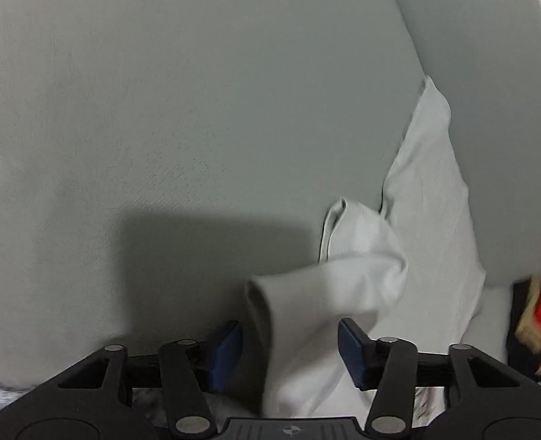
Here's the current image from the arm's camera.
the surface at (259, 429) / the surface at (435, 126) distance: 44.9 cm
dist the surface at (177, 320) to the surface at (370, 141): 21.3 cm
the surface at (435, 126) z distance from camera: 40.4 cm
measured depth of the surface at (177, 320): 13.6 cm
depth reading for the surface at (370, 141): 27.0 cm
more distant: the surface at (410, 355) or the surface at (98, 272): the surface at (98, 272)
